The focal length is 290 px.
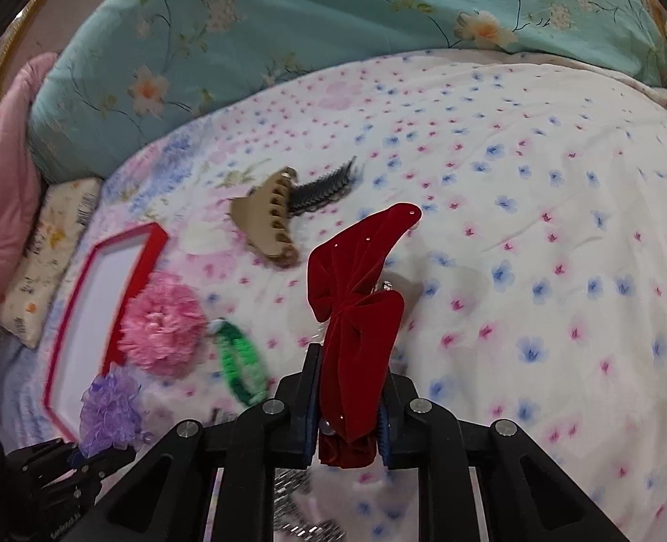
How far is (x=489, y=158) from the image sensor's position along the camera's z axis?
20.2 centimetres

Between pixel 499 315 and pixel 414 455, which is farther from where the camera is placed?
pixel 499 315

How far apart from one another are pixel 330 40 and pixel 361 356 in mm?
444

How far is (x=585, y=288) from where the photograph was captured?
0.386 ft

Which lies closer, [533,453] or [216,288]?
[533,453]

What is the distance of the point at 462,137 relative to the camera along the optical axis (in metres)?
0.230

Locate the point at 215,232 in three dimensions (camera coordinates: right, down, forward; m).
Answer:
(-0.130, -0.042, 0.292)

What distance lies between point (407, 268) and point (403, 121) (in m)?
0.193

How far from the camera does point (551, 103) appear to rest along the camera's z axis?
21.8 cm

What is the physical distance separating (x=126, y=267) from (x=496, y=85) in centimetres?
55.5

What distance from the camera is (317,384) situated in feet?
0.285

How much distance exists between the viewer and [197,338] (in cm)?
22.5

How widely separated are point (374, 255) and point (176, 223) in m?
0.310

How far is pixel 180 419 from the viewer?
0.617 feet

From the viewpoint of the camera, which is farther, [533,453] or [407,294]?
[407,294]

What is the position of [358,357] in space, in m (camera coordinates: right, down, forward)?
(0.008, 0.028, 0.089)

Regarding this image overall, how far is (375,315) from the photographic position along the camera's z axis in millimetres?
102
